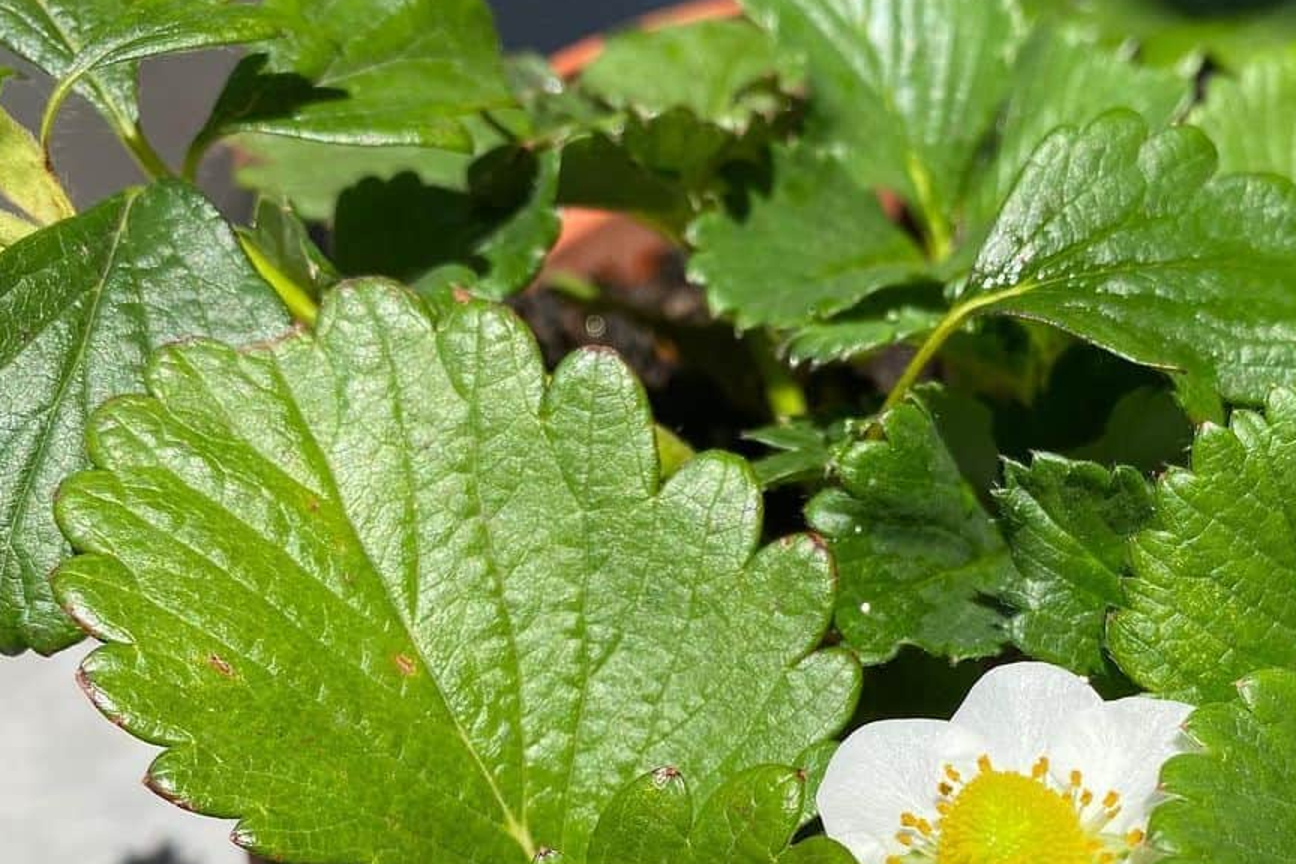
[request] From where this photo was taken, how far away is the green leaf near x=429, y=594? In mm, please. Tell me briefly.
[reply] Around 196 mm.
[request] Distance between the green leaf near x=429, y=594 and the white strawberry flower near x=1020, y=858 please
In mm, please. Tell me briefly.
[reply] Somewhere around 53 mm.
